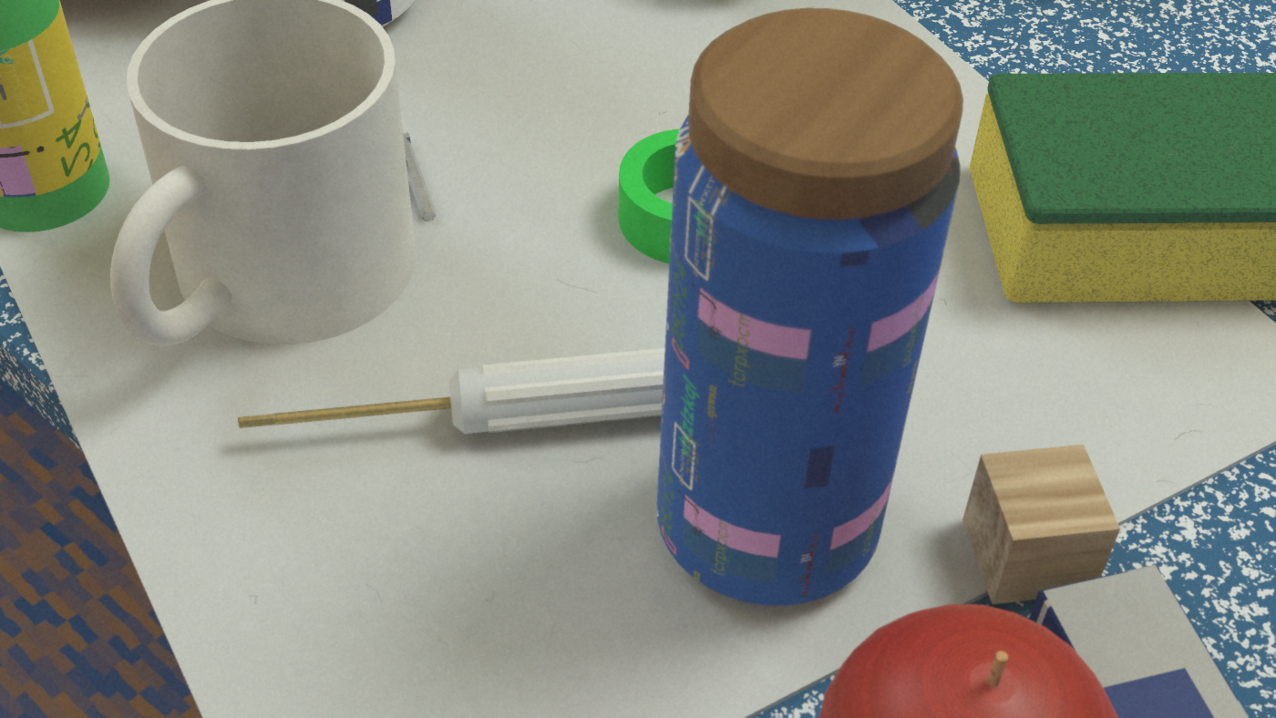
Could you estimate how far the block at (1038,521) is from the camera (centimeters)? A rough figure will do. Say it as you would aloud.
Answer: forty-one centimetres
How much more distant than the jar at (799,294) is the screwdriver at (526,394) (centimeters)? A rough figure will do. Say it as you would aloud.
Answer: twelve centimetres
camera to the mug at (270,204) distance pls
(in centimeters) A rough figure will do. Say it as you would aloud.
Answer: forty-four centimetres
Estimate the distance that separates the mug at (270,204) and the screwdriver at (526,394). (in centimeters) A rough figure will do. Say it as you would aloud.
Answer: nine centimetres
